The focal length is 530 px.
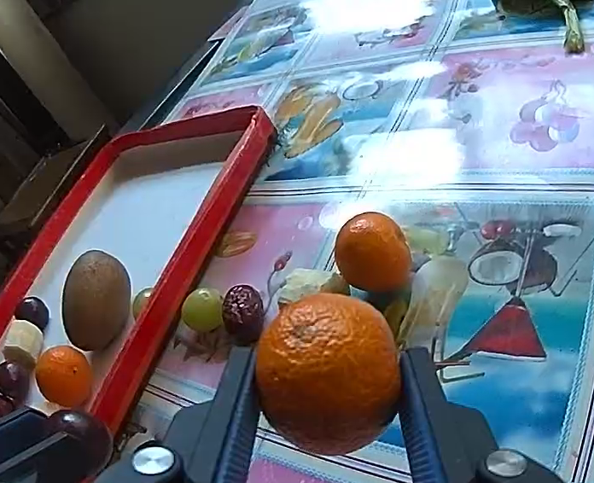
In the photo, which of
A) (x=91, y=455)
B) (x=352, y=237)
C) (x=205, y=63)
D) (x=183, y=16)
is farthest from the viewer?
(x=183, y=16)

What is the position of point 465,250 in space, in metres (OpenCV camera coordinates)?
(0.077, 0.004, 0.232)

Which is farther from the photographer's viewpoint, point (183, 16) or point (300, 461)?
point (183, 16)

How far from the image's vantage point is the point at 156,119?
0.532 meters

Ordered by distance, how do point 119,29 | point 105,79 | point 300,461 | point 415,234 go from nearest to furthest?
point 300,461, point 415,234, point 119,29, point 105,79

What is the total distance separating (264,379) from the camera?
0.330 ft

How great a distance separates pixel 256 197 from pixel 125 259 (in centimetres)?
11.0

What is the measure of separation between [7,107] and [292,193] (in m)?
1.700

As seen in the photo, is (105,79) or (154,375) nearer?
(154,375)

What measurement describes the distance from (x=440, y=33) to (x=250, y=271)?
0.240 m

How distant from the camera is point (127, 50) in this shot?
5.911ft

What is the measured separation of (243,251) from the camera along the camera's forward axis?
1.026 ft

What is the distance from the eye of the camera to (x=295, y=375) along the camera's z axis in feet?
0.319

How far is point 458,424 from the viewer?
0.085m

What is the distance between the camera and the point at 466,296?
0.215m

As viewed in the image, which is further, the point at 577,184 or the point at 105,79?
the point at 105,79

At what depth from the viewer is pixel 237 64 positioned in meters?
0.520

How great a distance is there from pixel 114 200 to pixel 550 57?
0.365m

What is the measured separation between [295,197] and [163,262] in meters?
0.099

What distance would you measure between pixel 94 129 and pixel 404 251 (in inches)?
75.54

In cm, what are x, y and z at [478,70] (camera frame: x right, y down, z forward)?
(11.8, -11.2, 31.6)

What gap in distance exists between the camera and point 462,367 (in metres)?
0.196

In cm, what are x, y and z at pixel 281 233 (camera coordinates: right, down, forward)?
(-0.9, -0.5, 30.6)
